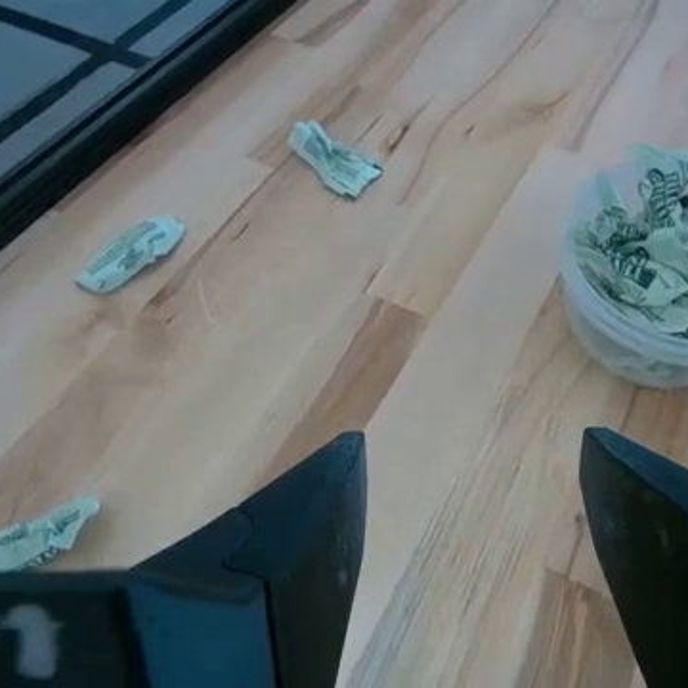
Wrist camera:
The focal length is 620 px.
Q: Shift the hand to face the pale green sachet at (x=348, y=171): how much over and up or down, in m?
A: Left: 0.053 m, up: 0.031 m.
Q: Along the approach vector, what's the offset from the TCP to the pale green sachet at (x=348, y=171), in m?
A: 0.267 m.
